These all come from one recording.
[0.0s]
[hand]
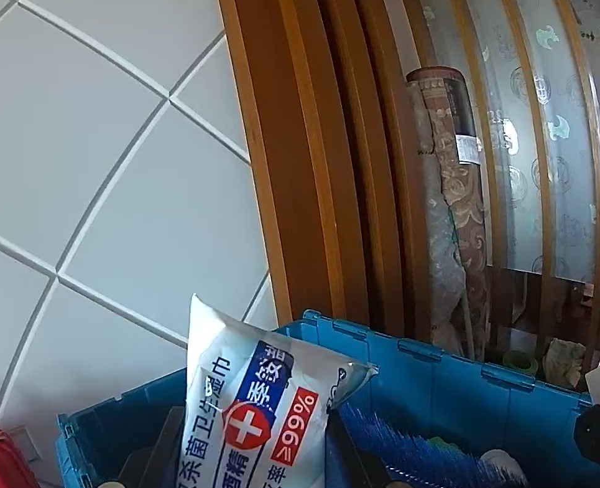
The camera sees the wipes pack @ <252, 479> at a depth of 88 mm.
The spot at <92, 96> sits 626 mm from the camera.
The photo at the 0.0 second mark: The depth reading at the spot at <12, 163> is 534 mm.
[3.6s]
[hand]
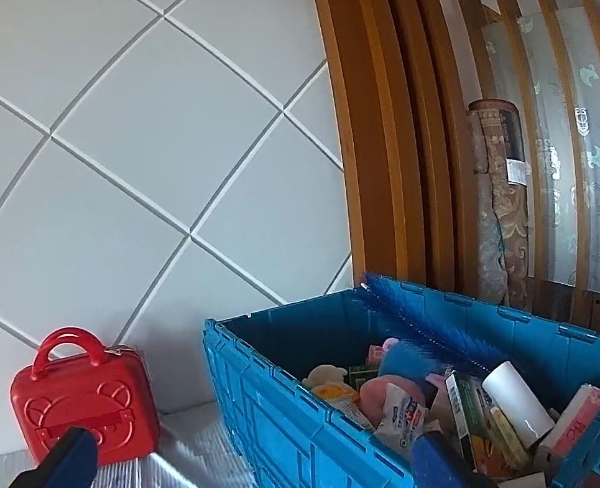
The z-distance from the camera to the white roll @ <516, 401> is 356 mm.
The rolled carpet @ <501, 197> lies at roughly 1299 mm from the camera.
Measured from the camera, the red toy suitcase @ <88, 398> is 599 mm away.
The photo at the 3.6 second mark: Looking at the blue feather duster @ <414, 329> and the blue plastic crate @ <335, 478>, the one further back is the blue feather duster.
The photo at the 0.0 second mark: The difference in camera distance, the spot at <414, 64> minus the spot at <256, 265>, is 452 mm.
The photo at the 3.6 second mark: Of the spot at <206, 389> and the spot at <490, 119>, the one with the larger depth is the spot at <490, 119>.
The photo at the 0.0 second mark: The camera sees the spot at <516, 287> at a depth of 1369 mm.
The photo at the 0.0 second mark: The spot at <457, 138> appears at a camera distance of 1130 mm.
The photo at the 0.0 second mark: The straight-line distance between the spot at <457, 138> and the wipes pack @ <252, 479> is 1236 mm.
